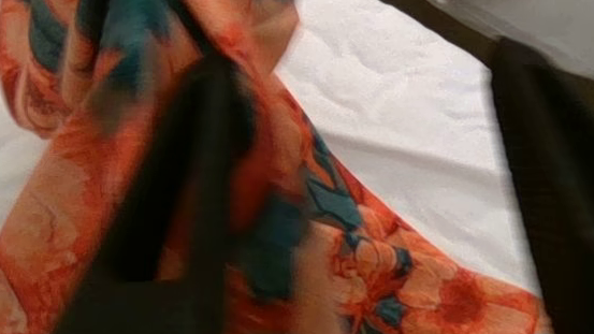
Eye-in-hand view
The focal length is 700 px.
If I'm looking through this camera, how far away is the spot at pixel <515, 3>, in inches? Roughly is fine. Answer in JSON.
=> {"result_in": 46}
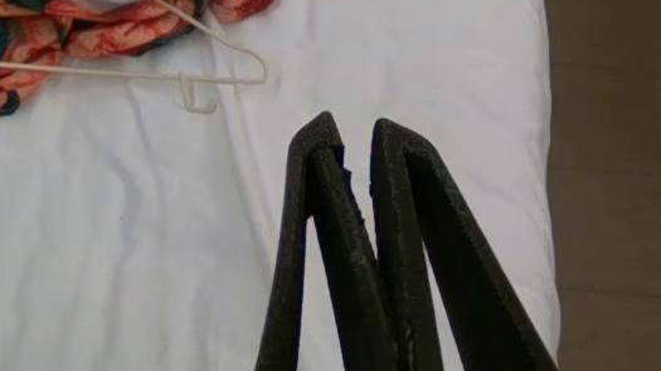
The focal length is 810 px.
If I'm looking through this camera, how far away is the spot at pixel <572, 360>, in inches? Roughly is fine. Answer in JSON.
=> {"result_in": 46}
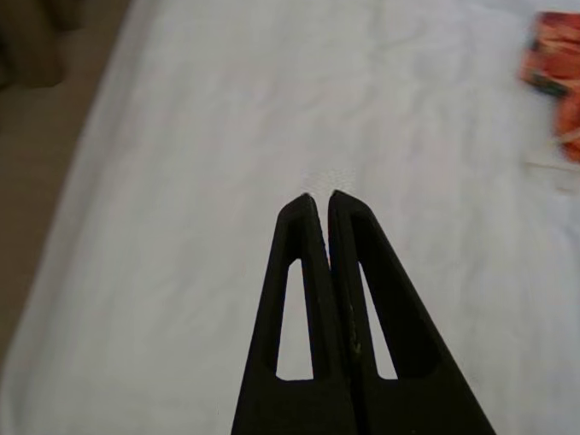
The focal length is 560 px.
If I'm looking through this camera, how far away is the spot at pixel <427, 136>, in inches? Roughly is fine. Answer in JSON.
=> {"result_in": 28}
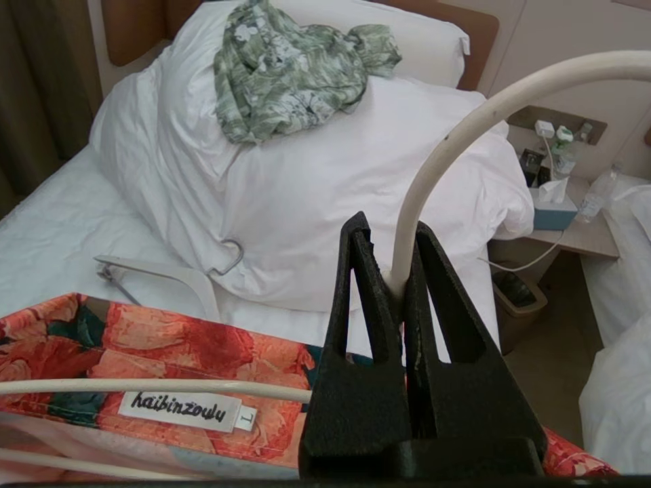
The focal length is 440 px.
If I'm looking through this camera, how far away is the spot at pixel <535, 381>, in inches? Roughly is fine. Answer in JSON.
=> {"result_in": 62}
